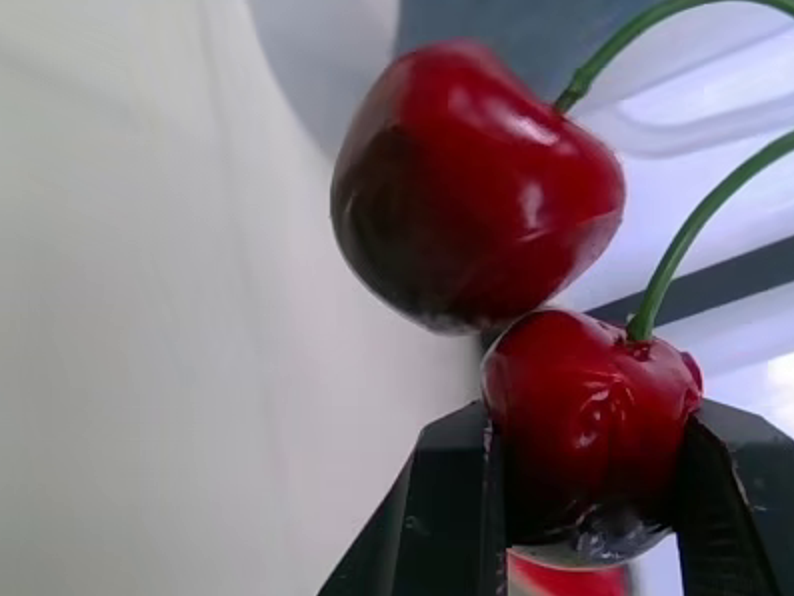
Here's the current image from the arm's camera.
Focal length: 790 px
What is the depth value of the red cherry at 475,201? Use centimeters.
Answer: 8.1 cm.
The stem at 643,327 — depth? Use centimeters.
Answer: Somewhere near 10.0 cm.
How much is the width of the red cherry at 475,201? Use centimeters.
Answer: About 3.0 cm across.
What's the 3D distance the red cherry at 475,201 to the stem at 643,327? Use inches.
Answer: Best guess: 1.2 in.
